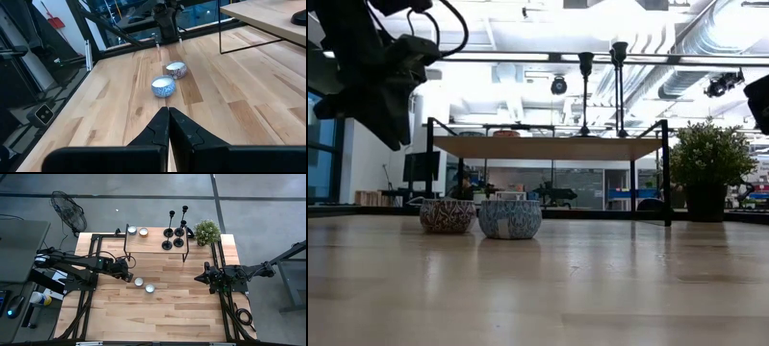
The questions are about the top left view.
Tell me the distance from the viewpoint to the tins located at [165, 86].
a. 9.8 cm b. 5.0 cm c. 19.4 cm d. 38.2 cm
d. 38.2 cm
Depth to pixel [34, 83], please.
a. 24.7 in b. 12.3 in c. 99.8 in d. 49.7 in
c. 99.8 in
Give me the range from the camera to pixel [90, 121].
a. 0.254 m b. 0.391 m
b. 0.391 m
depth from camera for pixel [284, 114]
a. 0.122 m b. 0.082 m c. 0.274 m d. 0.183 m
c. 0.274 m
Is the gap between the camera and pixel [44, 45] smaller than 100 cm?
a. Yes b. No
a. Yes
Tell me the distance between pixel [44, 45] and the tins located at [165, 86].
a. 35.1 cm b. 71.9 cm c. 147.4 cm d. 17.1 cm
b. 71.9 cm
